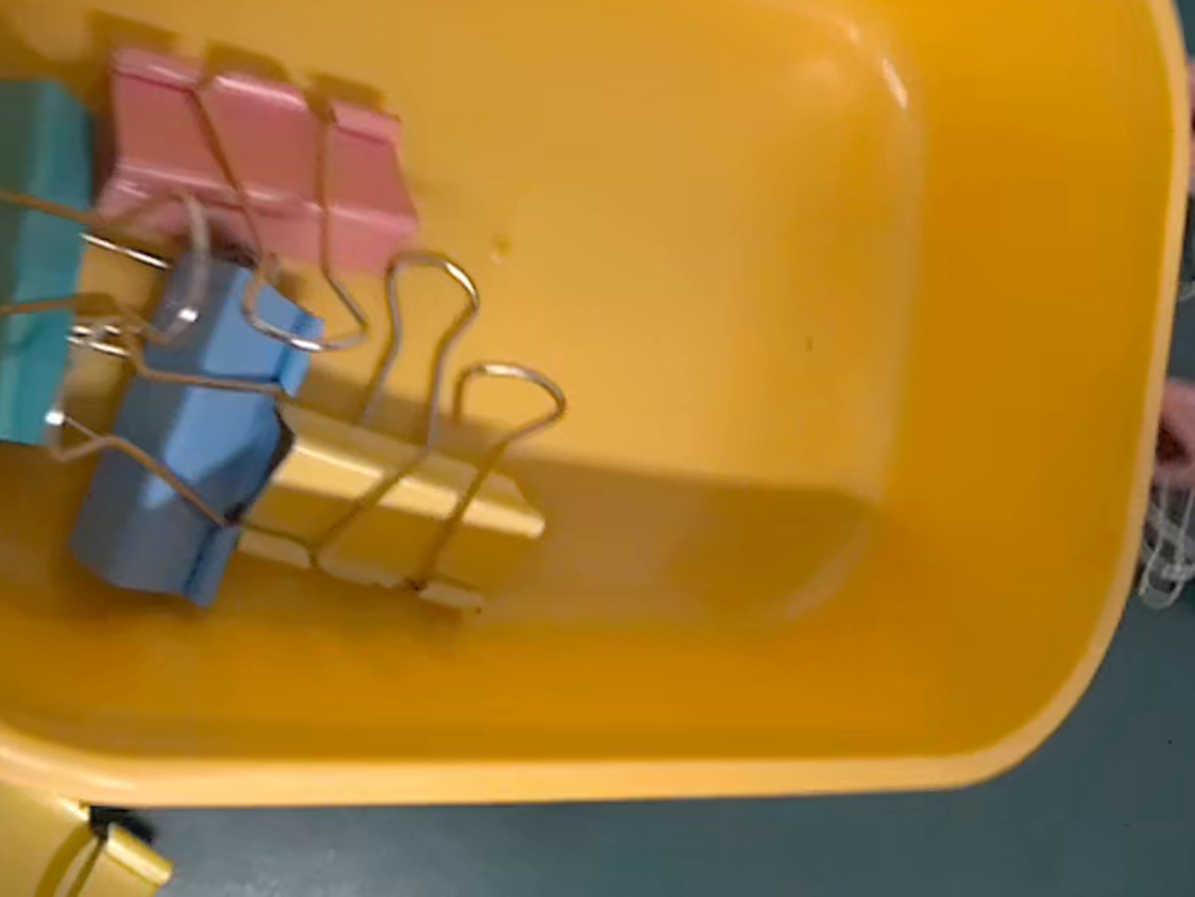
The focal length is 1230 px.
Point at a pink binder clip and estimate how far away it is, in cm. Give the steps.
Position in the image: (282, 164)
Edge pixels: (109, 131), (416, 214)
Apparent size = √((416 - 109)² + (214 - 131)²) = 318 px
Real size ≈ 5.1 cm
Distance = focal length · real size / apparent size = 1230 · 5.1 / 318 = 19.7 cm
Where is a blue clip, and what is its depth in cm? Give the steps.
Position in the image: (150, 543)
Edge pixels: (128, 588), (265, 287)
Apparent size = √((265 - 128)² + (588 - 287)²) = 331 px
Real size ≈ 5.0 cm
Distance = focal length · real size / apparent size = 1230 · 5.0 / 331 = 18.6 cm
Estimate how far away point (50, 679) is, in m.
0.167
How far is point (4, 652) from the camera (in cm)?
16.9
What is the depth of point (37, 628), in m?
0.185
